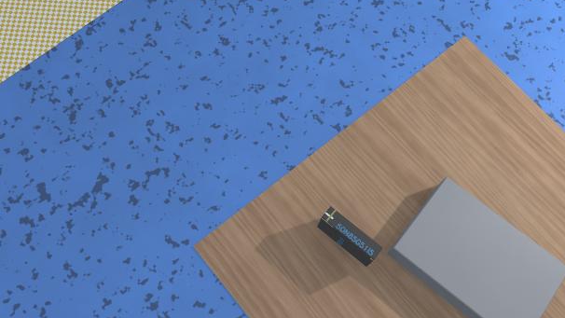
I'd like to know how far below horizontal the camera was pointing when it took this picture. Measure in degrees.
Around 69°
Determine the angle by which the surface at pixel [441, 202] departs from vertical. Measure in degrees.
Around 90°
